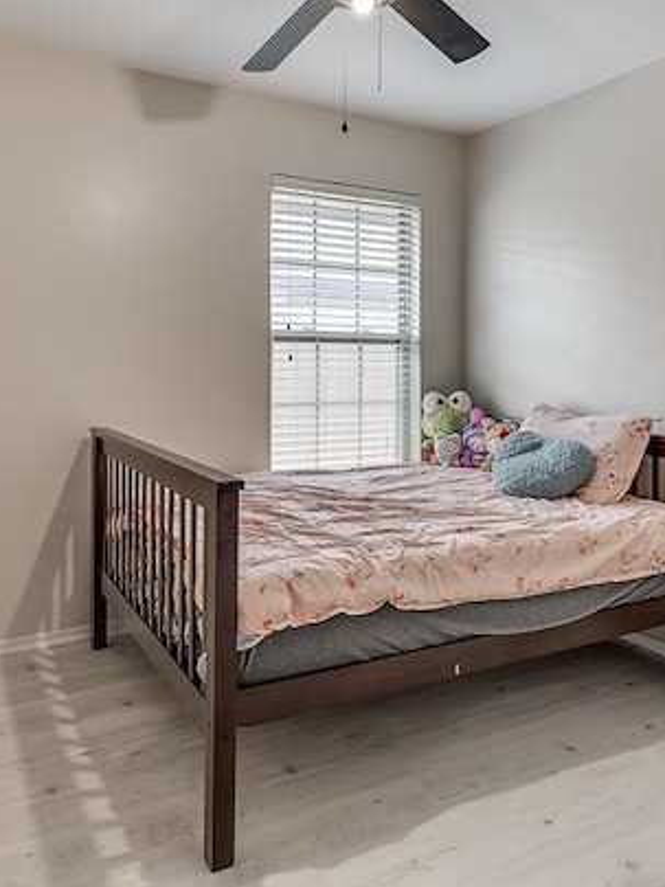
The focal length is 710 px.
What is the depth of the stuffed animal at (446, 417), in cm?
388.0
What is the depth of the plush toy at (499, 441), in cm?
352.9
